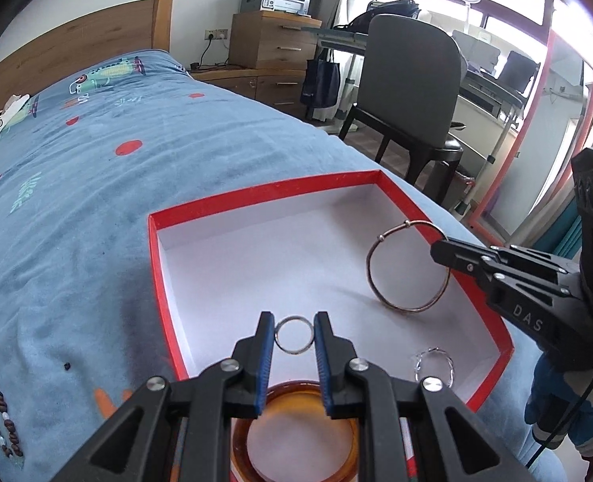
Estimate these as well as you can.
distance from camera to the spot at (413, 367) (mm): 141
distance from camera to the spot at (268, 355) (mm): 82
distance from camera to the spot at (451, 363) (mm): 143
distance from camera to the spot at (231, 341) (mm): 138
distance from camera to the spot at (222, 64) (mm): 1346
